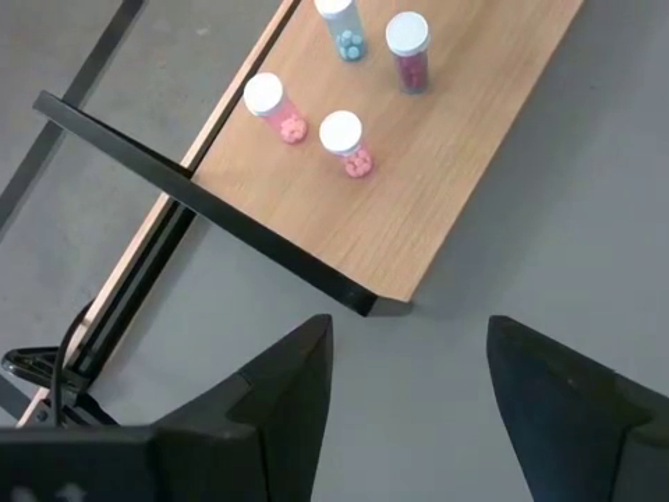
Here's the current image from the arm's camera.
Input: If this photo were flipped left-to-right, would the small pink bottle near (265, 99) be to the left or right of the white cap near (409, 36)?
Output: right
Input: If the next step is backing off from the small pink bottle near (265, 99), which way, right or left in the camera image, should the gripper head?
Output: right
